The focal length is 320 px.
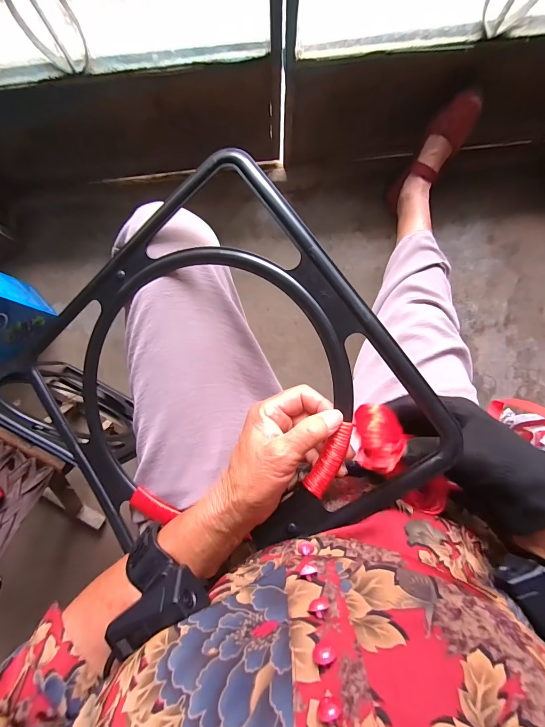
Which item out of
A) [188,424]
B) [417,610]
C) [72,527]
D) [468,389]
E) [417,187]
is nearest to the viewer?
[417,610]

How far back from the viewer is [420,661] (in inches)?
6.46

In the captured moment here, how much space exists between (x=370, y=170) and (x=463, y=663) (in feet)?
2.98

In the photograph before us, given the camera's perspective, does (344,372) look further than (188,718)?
Yes

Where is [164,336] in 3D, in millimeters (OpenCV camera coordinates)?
(-103, -25, 307)

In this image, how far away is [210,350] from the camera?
318 millimetres

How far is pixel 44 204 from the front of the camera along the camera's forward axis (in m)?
0.82

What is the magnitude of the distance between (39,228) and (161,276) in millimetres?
770

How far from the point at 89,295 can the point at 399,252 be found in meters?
0.58

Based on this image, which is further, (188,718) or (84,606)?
(84,606)

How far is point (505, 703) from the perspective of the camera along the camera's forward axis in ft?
0.49

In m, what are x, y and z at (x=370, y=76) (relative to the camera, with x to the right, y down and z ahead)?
(0.211, -0.616, 0.697)

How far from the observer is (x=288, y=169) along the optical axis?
827 mm

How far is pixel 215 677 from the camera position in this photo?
166 millimetres

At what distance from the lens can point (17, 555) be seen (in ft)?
2.60

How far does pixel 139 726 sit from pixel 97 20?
80.9 cm

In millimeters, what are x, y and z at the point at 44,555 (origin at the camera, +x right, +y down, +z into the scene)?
(-567, 476, 804)

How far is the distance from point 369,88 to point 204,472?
0.86 meters

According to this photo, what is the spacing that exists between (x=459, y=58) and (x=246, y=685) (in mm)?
1020

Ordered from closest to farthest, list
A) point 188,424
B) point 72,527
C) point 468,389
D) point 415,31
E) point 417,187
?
1. point 188,424
2. point 468,389
3. point 415,31
4. point 417,187
5. point 72,527

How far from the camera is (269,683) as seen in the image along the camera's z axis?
0.524 ft

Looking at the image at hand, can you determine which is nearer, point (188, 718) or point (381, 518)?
point (188, 718)

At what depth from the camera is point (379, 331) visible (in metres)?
0.26
